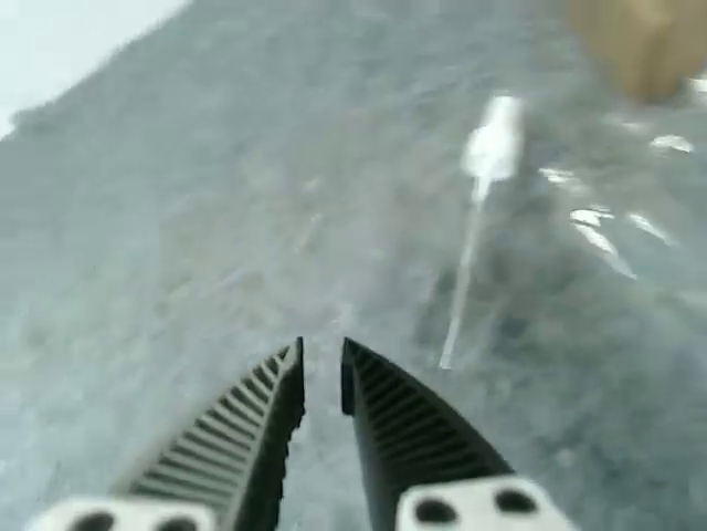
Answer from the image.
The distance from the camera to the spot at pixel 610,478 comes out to 186 millimetres.
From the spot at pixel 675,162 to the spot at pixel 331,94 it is 180 millimetres.
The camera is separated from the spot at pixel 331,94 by 295 millimetres.
